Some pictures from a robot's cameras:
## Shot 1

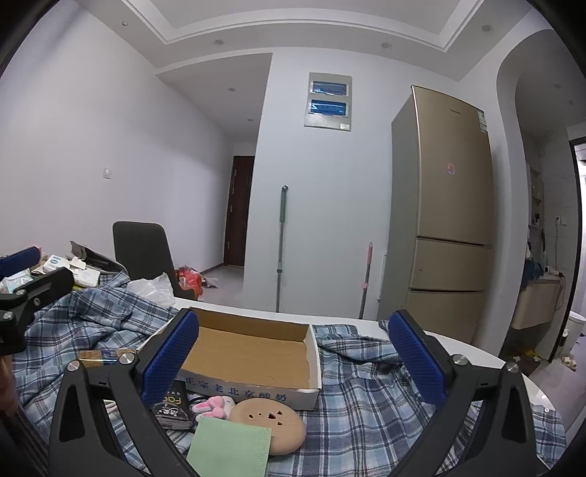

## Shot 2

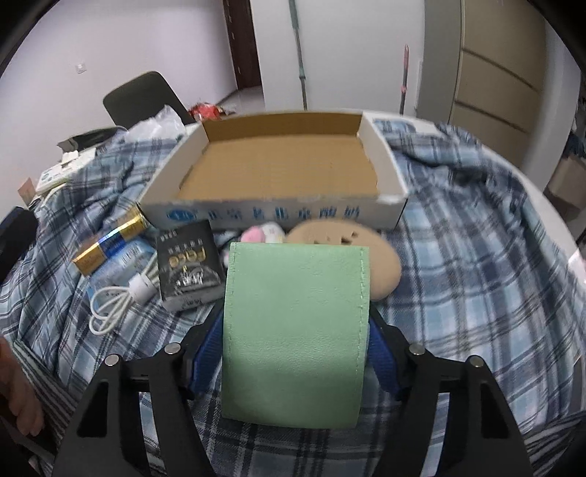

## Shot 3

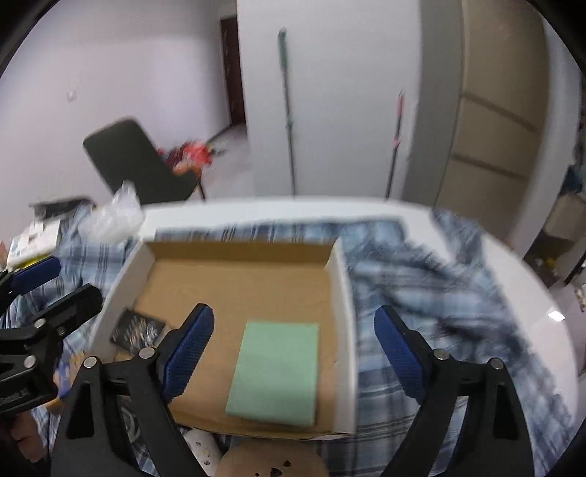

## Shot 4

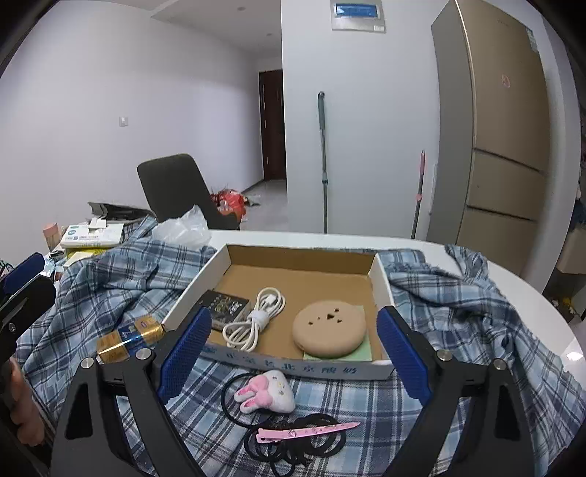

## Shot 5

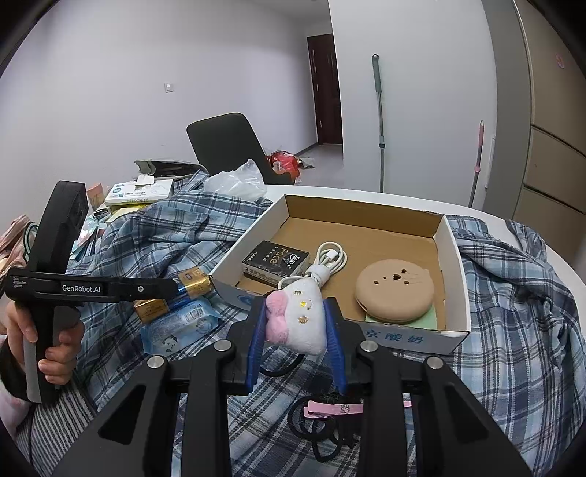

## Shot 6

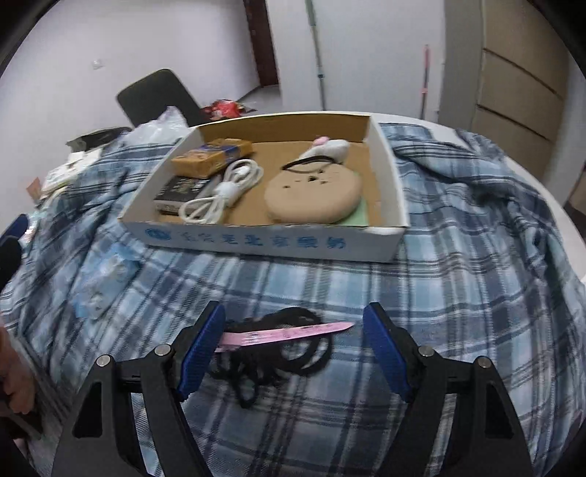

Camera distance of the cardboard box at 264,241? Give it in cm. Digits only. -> 15.3
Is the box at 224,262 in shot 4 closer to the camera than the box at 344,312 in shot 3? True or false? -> false
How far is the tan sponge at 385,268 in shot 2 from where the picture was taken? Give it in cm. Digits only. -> 14.1
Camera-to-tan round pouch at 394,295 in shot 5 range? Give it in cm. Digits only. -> 18.6
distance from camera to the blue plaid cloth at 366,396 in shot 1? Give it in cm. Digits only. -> 24.3
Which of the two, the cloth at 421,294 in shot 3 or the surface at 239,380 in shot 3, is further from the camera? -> cloth at 421,294 in shot 3
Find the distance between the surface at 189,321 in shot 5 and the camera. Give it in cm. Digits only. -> 18.7
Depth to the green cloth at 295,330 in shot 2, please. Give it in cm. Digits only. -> 9.7
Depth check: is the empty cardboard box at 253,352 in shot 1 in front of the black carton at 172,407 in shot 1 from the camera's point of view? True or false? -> false
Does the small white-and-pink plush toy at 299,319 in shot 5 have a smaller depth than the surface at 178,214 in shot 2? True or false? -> true
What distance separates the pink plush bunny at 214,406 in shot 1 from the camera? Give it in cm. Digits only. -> 18.6
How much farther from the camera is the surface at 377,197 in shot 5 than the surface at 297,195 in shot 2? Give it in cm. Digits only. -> 18.9
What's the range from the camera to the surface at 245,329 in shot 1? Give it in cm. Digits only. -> 40.0
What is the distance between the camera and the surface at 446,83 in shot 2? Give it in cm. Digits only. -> 61.9
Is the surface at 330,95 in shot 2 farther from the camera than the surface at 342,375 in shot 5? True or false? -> true
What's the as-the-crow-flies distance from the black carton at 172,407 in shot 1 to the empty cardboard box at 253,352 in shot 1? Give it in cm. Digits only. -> 19.1
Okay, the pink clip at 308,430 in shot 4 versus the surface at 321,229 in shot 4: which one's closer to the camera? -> pink clip at 308,430 in shot 4
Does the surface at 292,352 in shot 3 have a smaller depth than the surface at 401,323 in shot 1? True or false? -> false
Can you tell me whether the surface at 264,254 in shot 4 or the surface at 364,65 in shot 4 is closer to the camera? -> surface at 264,254 in shot 4
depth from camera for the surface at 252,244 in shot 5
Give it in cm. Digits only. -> 27.5
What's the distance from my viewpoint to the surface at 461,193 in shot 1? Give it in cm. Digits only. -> 87.5
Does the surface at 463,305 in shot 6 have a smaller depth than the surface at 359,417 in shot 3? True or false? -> true
